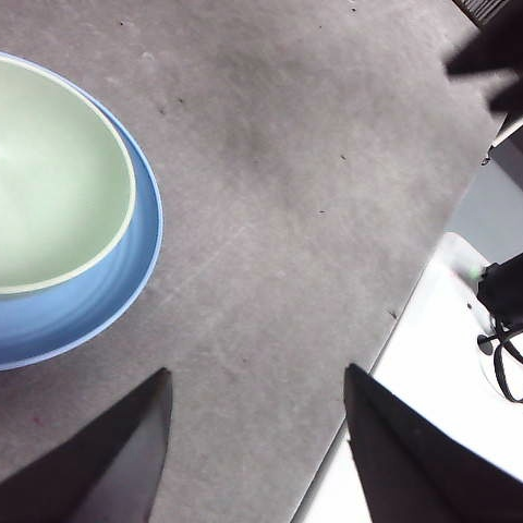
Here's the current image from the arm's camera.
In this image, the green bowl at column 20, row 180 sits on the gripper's left.
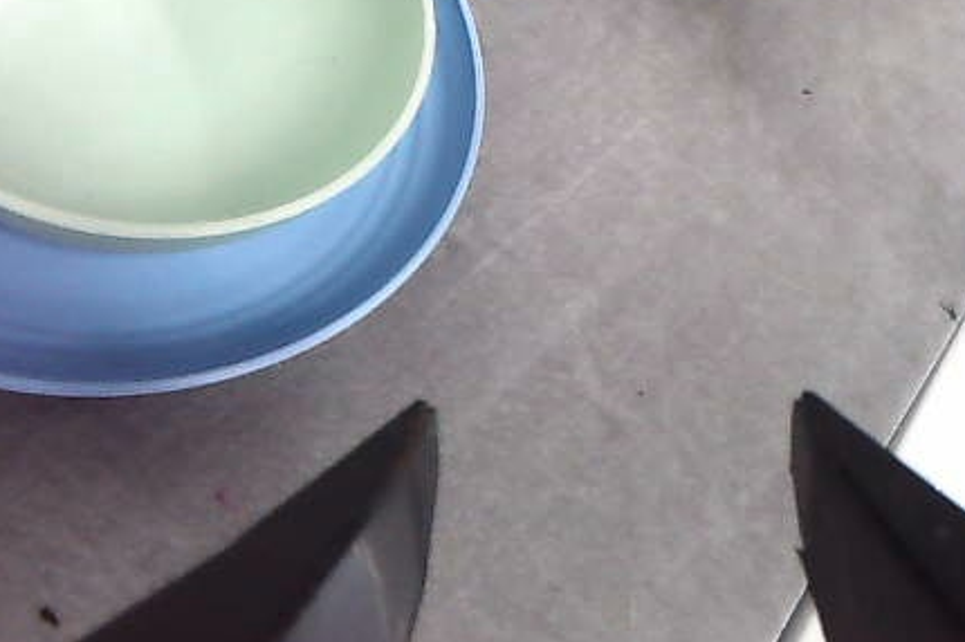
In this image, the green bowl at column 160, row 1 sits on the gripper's left.
